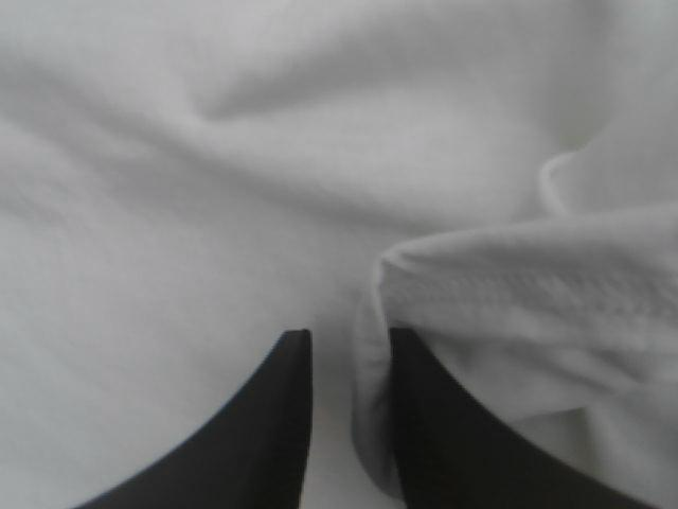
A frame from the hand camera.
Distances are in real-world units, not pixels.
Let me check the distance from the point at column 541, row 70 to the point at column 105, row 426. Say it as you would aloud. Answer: Six inches.
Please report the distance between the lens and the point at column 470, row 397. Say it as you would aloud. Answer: Three inches.
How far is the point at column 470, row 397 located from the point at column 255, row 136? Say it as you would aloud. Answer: Three inches.
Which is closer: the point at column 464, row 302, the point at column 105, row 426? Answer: The point at column 464, row 302.
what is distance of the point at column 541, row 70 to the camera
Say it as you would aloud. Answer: Four inches.
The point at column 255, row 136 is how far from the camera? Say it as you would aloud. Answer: Five inches.
